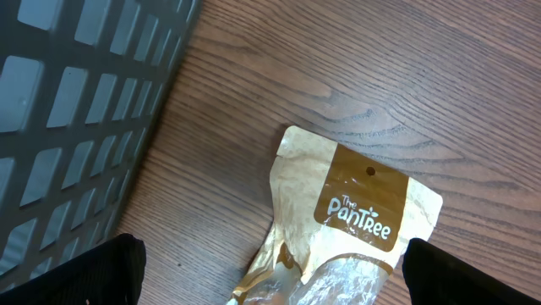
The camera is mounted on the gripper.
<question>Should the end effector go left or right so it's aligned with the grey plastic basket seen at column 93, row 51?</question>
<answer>Left.</answer>
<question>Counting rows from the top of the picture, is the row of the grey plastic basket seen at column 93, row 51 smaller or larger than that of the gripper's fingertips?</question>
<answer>Smaller.</answer>
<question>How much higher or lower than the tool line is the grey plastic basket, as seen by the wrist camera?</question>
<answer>2.4 inches up.</answer>
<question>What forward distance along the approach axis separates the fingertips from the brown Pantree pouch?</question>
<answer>3.9 inches.</answer>
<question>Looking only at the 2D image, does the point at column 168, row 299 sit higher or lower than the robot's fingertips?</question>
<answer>Lower.</answer>
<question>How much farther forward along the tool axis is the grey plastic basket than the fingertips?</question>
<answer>1.9 inches.</answer>
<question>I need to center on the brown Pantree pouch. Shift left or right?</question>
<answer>Right.</answer>
